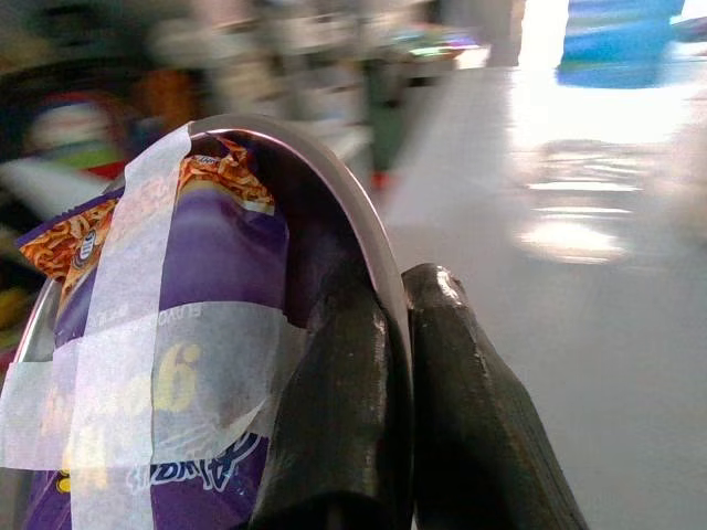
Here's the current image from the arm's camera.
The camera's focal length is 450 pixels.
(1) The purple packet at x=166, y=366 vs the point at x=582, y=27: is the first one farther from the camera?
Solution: no
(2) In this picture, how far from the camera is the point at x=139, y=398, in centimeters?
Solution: about 9.9 centimeters
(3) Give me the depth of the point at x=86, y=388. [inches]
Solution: about 4.4 inches
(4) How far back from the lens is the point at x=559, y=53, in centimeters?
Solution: about 20.6 centimeters
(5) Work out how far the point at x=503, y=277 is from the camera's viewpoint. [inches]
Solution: about 9.7 inches
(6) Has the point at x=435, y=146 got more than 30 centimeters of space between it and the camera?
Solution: yes
